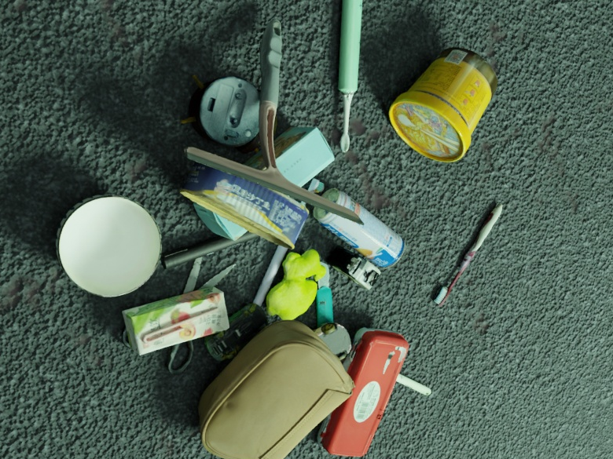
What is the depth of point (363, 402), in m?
1.029
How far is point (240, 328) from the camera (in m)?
0.934
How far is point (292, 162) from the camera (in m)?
0.878
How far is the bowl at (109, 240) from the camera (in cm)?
83.4
